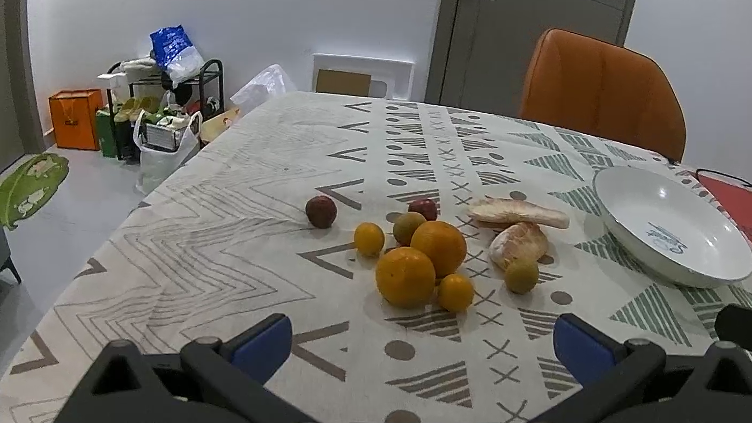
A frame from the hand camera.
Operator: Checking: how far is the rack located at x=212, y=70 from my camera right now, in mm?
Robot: ~1639 millimeters
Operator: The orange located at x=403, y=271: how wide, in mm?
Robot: ~38 millimeters
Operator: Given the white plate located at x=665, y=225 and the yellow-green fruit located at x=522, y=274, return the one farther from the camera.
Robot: the white plate
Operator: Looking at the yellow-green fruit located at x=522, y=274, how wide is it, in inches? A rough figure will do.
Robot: ~1 inch
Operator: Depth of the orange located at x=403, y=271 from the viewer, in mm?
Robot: ~250 millimeters
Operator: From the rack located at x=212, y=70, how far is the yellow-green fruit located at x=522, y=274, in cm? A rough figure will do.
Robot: ~191 centimeters
